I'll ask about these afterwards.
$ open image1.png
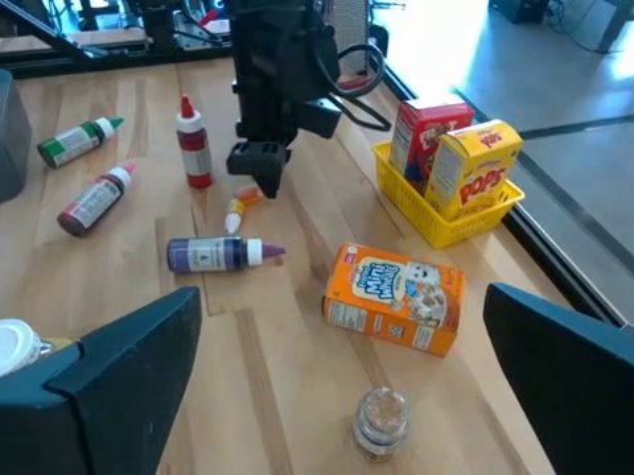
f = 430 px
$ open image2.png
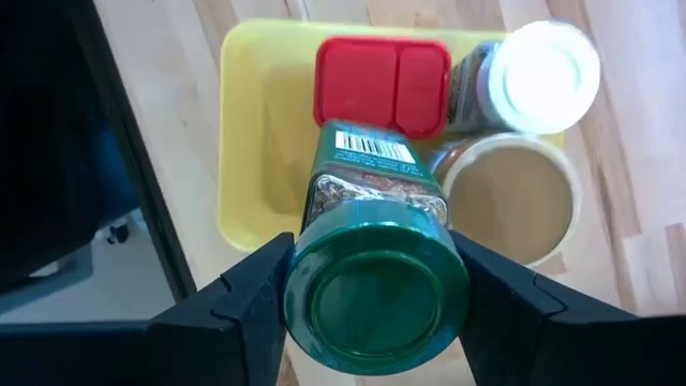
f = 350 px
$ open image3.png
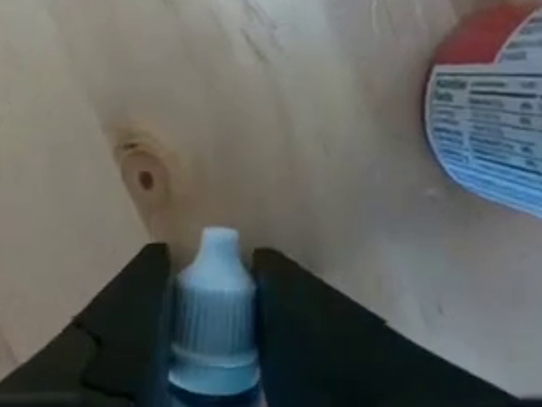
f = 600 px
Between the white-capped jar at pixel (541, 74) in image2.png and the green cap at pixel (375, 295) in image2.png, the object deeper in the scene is the white-capped jar.
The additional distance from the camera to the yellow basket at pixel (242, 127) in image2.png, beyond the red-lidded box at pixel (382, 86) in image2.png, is 51 millimetres.
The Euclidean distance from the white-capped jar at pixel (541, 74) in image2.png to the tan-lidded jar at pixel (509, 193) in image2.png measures 49 millimetres.
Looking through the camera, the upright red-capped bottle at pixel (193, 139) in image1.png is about 496 millimetres away.
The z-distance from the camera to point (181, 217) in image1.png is 513 millimetres.
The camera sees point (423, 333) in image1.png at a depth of 383 millimetres.
